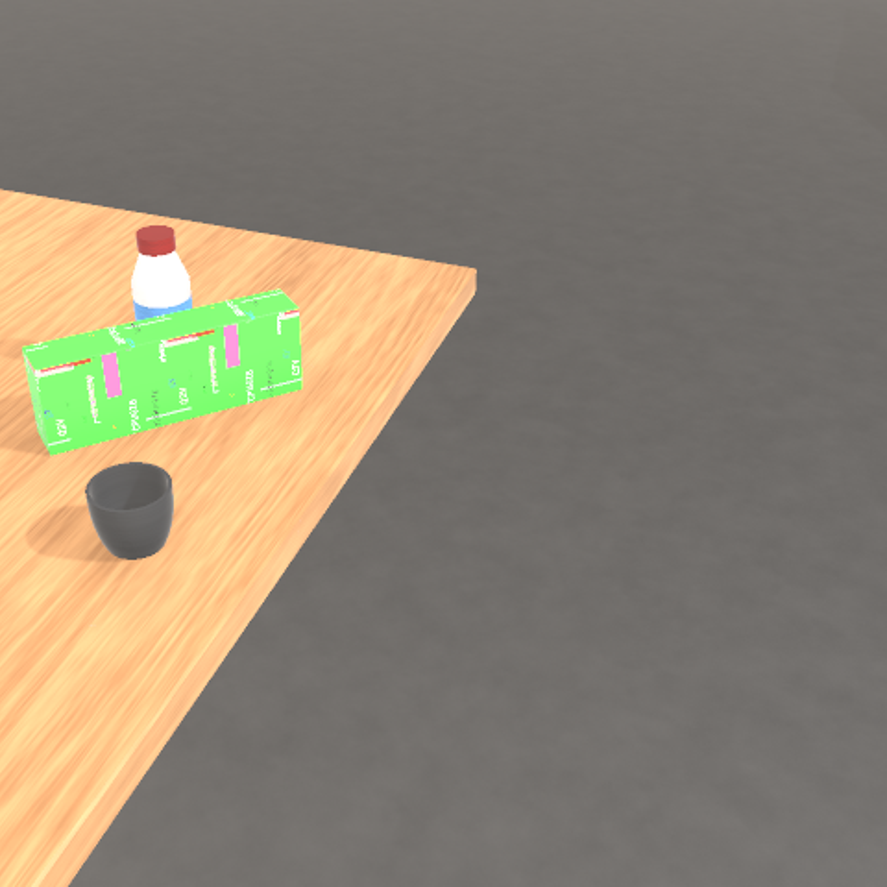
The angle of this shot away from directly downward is 56 degrees.
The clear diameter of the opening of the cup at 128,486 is 5.2 centimeters.
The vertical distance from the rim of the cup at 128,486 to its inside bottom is 4.0 centimeters.
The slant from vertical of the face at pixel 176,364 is 0 degrees.
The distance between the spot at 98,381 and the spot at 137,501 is 11.4 centimeters.
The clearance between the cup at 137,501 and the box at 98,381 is 10.0 centimeters.
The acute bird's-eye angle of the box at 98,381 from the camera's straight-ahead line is 58 degrees.
